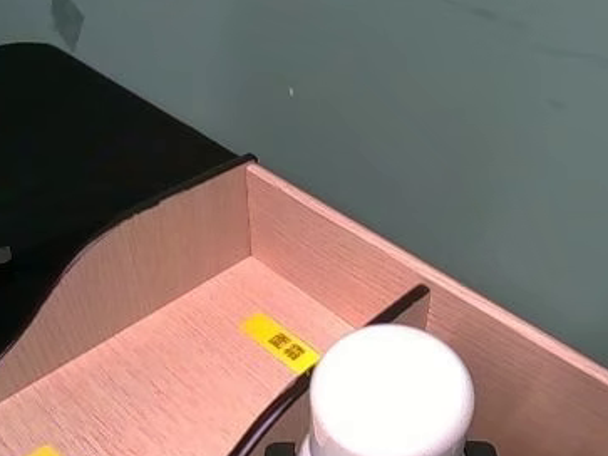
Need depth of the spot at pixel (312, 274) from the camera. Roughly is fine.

12 in

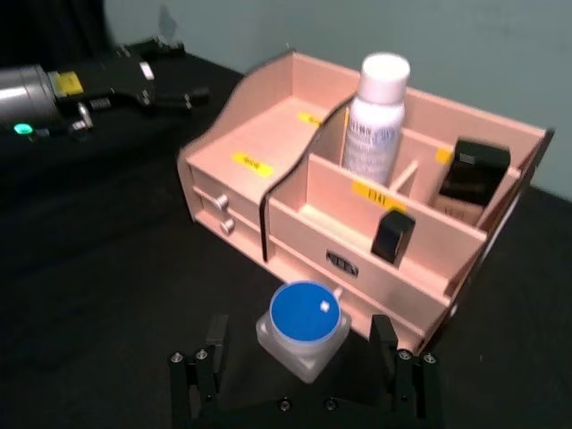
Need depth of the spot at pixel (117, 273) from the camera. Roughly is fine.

14 in

